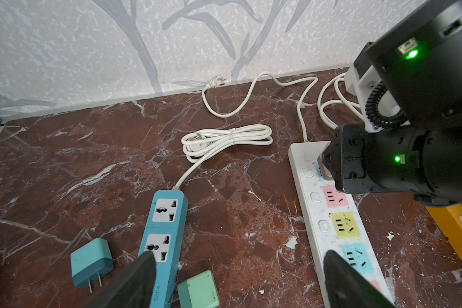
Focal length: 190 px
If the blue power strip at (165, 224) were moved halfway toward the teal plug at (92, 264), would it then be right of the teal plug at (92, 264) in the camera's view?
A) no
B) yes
B
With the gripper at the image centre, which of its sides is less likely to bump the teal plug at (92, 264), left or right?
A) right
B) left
A
